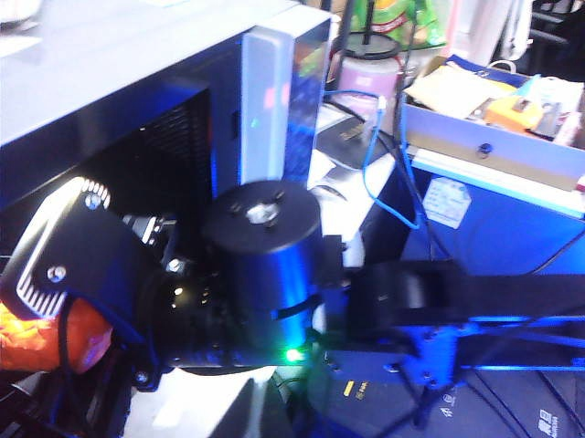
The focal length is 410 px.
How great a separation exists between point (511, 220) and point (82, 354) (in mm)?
656

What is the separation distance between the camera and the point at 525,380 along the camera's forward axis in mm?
678

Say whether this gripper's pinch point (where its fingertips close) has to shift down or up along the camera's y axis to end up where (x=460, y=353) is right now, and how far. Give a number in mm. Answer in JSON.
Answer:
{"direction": "down", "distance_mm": 31}

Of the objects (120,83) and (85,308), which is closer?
(120,83)

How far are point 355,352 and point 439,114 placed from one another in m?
0.544

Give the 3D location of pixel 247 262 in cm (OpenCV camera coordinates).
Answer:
(-2.3, 1.9, 18.3)

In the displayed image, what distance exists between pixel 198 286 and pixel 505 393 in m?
0.606

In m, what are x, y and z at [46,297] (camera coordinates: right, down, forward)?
(-0.113, 0.034, 0.186)

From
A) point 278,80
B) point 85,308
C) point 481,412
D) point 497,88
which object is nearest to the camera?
point 85,308

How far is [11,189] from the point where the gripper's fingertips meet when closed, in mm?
121

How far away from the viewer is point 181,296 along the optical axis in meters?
0.244

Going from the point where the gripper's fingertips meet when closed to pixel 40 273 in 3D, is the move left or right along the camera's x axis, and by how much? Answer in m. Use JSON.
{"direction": "left", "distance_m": 0.103}

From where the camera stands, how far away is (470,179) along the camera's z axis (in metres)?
0.667

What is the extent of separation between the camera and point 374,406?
0.623 m

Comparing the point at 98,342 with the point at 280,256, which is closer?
the point at 280,256

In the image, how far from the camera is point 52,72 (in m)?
0.185

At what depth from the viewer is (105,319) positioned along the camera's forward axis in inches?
8.88

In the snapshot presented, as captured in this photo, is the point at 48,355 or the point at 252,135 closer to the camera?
the point at 48,355

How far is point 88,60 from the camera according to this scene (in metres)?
0.199

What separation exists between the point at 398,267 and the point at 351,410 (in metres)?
0.454

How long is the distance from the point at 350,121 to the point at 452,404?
1.532 feet

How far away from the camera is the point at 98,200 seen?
0.218 meters

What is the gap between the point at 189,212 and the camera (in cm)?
31.6

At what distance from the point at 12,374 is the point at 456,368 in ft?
0.803

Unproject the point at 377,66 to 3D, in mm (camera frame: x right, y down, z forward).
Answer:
(141, -284, 765)

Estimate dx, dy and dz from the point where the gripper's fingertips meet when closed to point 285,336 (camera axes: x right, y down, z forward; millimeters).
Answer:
(2, 23, 123)

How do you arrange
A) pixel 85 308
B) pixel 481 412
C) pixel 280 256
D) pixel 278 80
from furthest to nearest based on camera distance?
pixel 481 412 > pixel 278 80 > pixel 85 308 > pixel 280 256
